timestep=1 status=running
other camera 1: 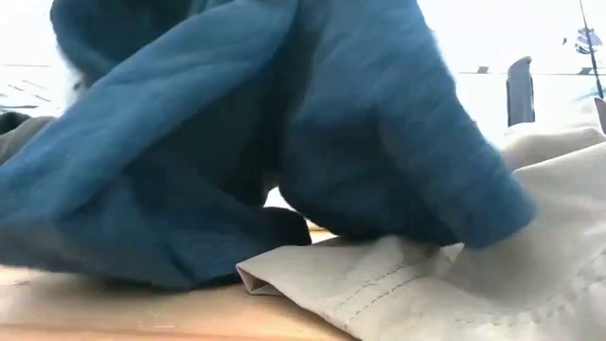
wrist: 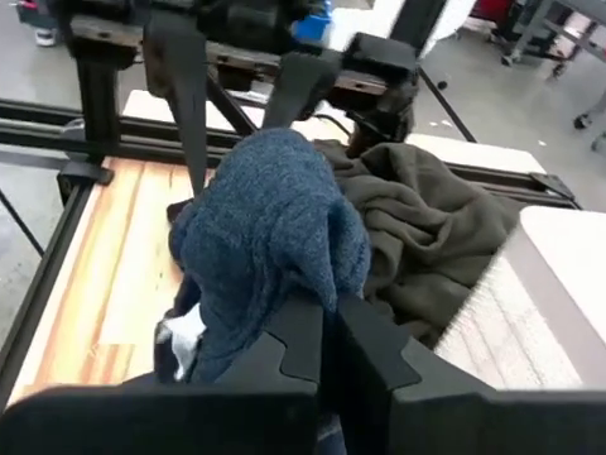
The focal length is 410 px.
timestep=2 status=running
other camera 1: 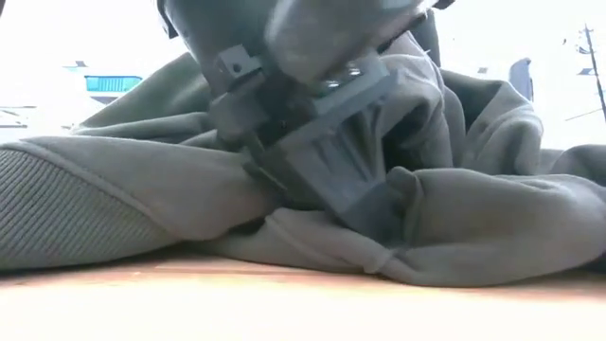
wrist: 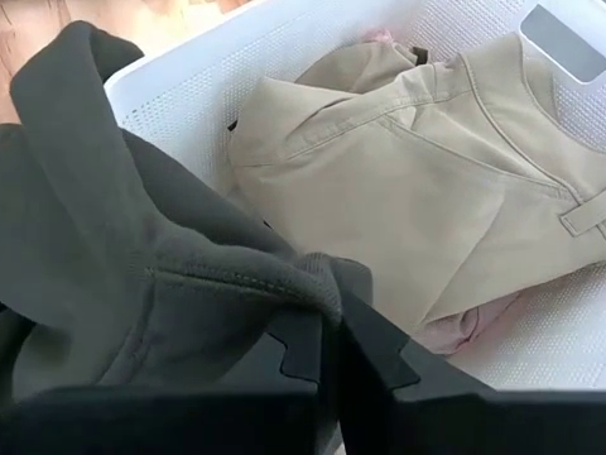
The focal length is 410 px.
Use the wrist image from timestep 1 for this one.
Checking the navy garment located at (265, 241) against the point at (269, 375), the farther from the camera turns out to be the navy garment located at (265, 241).
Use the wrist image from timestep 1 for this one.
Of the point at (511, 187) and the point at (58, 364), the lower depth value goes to the point at (58, 364).
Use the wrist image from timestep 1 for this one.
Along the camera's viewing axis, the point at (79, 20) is 194 millimetres out.
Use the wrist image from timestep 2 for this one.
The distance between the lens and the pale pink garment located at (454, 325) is 305 millimetres.
